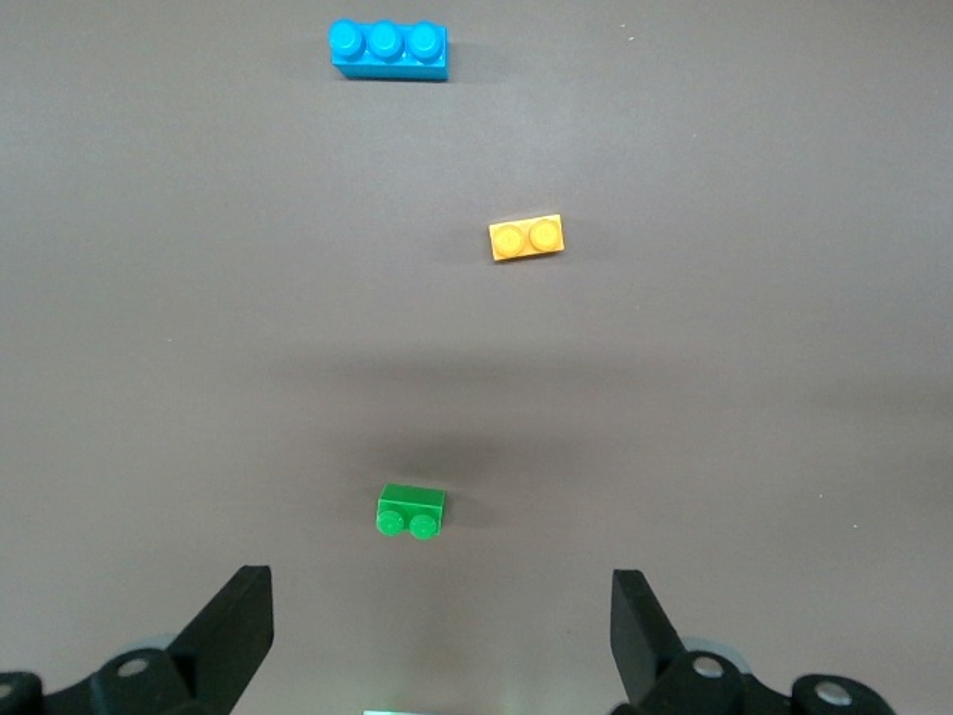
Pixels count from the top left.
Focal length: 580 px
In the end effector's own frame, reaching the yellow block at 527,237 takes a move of fifty-one millimetres to the right, one hundred forty-three millimetres up and three hundred sixty-two millimetres forward.
